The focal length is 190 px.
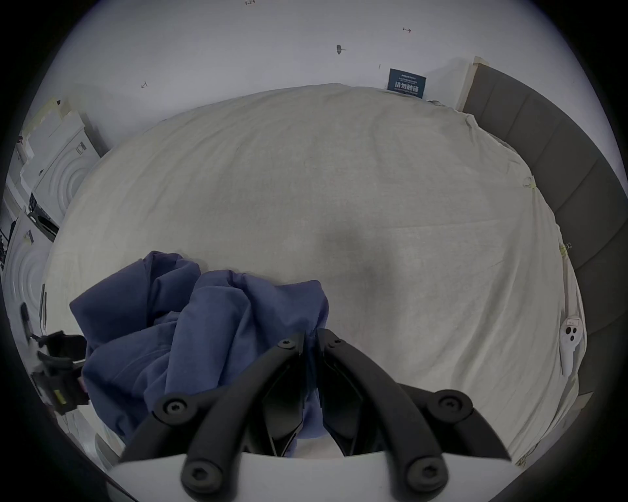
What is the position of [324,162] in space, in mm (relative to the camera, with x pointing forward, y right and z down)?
(261, 15, -135)

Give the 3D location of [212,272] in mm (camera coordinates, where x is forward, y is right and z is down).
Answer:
(175, -106, 22)

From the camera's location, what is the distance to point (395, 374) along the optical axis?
13.6cm

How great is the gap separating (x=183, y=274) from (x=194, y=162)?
0.249 metres

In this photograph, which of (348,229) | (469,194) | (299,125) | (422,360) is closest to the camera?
(422,360)

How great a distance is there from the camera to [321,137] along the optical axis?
0.299 m

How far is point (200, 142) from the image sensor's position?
330mm

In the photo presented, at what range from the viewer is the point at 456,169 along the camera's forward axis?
256 mm

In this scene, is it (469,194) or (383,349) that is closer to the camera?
(383,349)

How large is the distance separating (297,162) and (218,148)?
183 mm

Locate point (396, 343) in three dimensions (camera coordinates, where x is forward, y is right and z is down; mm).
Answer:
(149, 77, 85)

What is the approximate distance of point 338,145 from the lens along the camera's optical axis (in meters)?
0.285

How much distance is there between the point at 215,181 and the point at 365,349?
299 mm

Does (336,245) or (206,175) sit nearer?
(336,245)

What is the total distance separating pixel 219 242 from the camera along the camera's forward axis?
201 mm

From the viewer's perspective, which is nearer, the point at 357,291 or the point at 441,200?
the point at 357,291

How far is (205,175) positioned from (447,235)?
14.81 inches

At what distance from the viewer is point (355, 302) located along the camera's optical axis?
16.9 cm

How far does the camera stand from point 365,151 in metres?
0.275

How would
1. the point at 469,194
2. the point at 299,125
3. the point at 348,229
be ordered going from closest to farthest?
1. the point at 348,229
2. the point at 469,194
3. the point at 299,125

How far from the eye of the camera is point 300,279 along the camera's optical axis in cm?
18.0

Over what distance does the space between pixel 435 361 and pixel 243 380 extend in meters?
0.177

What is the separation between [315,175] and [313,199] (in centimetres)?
4.7
